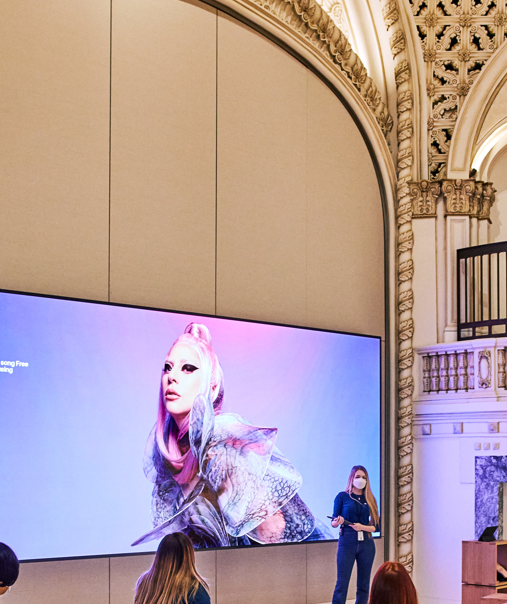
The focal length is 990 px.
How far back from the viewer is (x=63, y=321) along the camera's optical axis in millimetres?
7650

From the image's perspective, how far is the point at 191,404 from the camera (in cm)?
834

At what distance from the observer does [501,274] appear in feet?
38.0

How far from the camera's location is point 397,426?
10446 mm

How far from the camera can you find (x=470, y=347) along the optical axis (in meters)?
9.95

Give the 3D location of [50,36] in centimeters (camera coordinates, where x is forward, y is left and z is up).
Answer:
(821, 165, 216)

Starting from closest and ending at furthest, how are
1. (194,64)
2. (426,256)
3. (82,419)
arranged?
(82,419) < (194,64) < (426,256)

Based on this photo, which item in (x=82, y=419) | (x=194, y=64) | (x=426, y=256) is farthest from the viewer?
(x=426, y=256)

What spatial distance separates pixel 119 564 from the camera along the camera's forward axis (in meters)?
8.11

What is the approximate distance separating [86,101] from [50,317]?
1.96 m

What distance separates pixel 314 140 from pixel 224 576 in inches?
175

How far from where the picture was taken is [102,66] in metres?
8.51

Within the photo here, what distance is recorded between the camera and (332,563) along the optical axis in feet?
31.8

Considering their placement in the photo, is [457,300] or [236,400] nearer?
[236,400]

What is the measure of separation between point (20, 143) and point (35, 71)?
2.03ft

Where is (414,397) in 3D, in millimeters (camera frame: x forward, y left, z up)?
(10436, -1718, -1018)

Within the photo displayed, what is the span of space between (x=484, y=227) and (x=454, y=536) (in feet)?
11.4

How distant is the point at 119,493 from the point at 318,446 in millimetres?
2246

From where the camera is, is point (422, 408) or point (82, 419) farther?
point (422, 408)

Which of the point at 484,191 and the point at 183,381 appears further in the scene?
the point at 484,191

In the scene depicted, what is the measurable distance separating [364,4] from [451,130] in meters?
1.66

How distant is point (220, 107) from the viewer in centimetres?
935

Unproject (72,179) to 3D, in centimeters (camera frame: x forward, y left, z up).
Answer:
(819, 148, 100)
